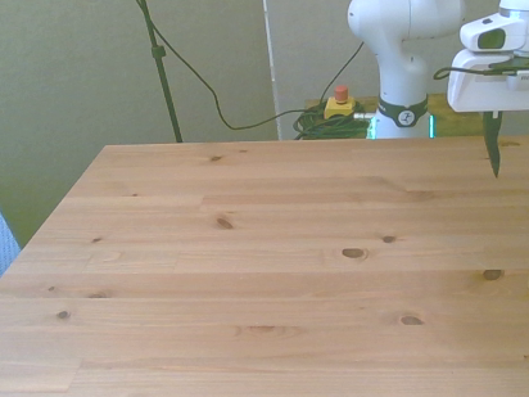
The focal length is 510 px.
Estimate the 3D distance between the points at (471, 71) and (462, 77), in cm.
1.3
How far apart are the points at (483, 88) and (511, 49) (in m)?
0.06
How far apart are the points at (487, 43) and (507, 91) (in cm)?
7.3
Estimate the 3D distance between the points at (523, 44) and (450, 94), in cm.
10.1
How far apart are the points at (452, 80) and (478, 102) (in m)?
0.04
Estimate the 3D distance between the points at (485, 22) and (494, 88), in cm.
7.9
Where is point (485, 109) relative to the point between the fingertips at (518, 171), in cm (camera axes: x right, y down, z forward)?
-5.8, -7.8, -4.5
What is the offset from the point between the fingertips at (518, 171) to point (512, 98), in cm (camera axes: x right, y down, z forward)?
-2.9, -9.0, -6.2
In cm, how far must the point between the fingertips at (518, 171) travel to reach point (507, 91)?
12.3
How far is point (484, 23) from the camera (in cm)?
60.8
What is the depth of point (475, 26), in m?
0.62
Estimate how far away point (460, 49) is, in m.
0.64
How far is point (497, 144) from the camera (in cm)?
66.6
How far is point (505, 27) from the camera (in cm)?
58.0
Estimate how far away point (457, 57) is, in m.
0.62
